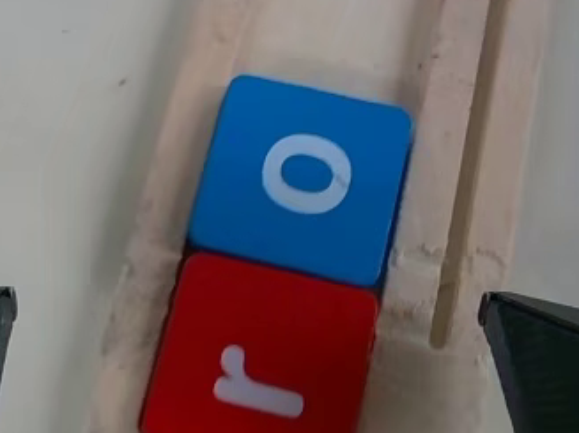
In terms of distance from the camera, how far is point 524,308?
95 mm

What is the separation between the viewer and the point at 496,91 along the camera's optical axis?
134mm

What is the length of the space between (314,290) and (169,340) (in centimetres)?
2.4

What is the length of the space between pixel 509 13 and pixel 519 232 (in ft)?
0.136

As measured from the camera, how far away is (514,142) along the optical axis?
0.434 ft

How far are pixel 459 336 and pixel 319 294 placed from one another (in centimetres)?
2.6

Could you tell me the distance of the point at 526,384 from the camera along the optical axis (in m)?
0.094

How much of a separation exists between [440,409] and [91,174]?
79 mm

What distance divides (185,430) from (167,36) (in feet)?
0.277

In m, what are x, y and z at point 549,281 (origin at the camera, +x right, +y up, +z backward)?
(0.047, -0.012, -0.134)

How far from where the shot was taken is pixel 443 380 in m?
0.116

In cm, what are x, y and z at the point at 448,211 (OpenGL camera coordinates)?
(2.8, 0.1, -12.7)

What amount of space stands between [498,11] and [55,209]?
0.093 meters

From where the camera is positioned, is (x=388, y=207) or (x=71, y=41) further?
(x=71, y=41)

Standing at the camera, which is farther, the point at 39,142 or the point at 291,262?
the point at 39,142

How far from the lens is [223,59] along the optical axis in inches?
5.46

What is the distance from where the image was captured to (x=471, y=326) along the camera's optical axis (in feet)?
0.393

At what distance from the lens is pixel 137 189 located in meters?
0.136

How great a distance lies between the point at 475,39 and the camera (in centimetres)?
13.9

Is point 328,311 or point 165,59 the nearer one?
point 328,311

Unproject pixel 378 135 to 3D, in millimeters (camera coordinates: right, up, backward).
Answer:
(15, 14, -121)
